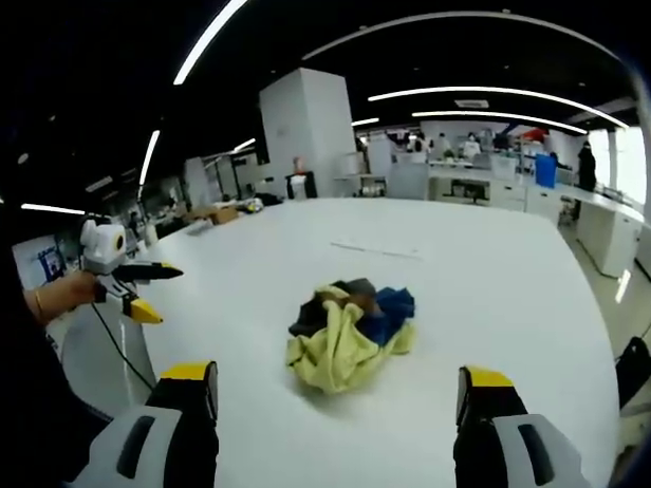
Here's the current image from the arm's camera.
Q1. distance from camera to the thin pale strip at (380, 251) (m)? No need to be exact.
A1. About 0.57m.

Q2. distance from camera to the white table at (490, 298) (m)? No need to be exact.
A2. About 0.31m.

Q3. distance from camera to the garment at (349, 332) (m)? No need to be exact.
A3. About 0.25m.

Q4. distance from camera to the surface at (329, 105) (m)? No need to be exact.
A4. About 2.88m.

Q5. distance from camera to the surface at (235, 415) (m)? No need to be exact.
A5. About 0.20m.

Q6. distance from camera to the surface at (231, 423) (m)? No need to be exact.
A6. About 0.19m.

